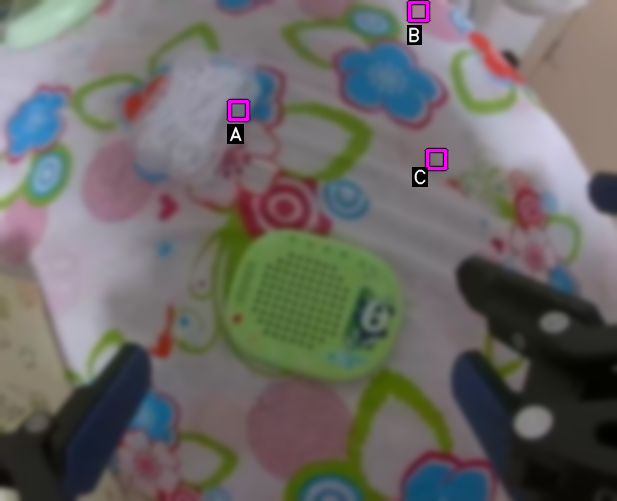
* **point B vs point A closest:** point A
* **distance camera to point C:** 0.220 meters
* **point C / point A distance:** 0.132 meters
